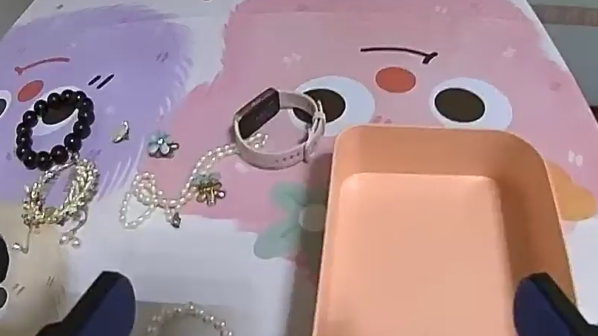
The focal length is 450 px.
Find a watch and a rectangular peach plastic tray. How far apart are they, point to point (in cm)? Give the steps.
Watch: pixel (254, 113), depth ~ 33.2 cm
Rectangular peach plastic tray: pixel (439, 220), depth ~ 27.8 cm
Offset across the image ~ 14.3 cm
Depth offset = 33.2 - 27.8 = 5.4 cm
Straight-line distance = sqrt(offset across the image**2 + depth offset**2) = sqrt(14.3**2 + 5.4**2) = 15.3 cm
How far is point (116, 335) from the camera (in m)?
0.088
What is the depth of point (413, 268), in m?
0.257
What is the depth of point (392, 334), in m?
0.230
